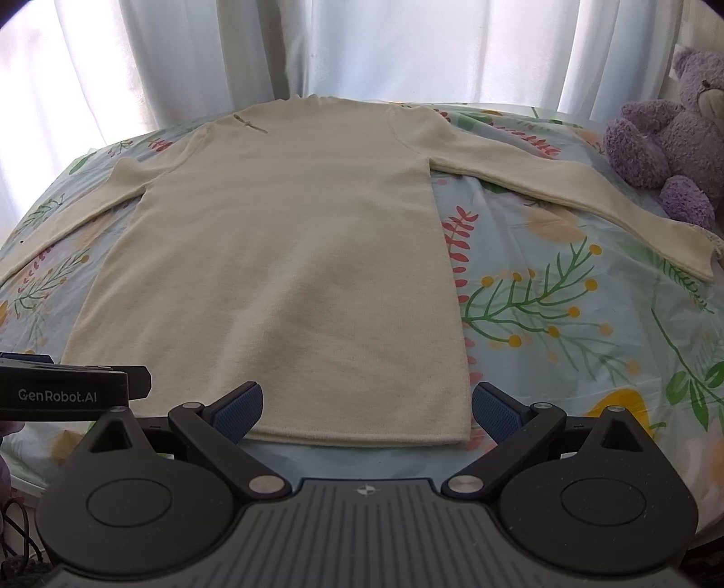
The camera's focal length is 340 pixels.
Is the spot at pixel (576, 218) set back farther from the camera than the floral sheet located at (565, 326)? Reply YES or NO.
YES

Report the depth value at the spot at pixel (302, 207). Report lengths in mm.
337 mm

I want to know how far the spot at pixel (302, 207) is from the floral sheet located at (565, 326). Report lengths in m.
0.28 m

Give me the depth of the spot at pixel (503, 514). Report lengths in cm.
5 cm

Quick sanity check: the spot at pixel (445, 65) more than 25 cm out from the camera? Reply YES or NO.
YES

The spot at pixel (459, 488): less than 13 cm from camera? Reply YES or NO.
YES

